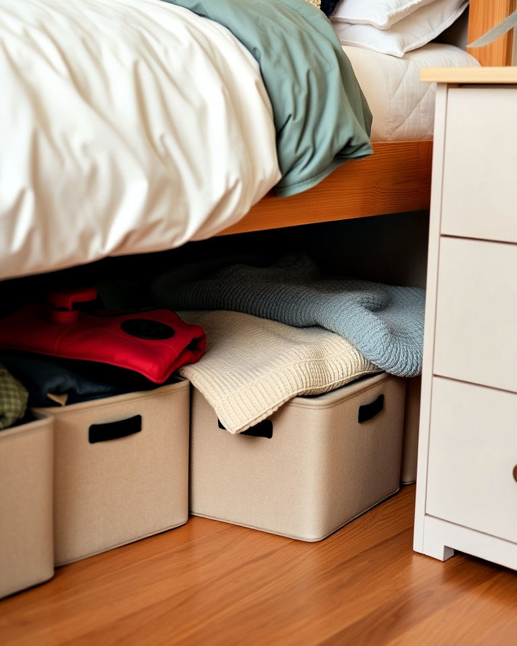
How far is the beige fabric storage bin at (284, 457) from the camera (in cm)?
126.6
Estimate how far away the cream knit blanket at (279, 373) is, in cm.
124.9
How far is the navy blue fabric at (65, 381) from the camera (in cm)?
114.9
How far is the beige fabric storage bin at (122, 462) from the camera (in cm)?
119.0
